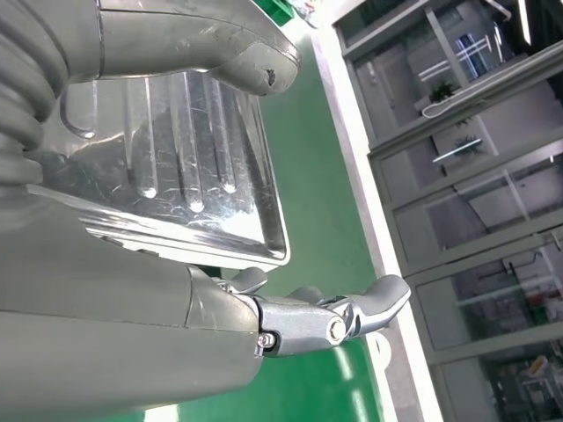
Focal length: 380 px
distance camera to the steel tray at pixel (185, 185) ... 291 mm
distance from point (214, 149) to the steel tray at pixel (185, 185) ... 58 mm
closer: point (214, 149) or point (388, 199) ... Point (214, 149)
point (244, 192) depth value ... 343 mm
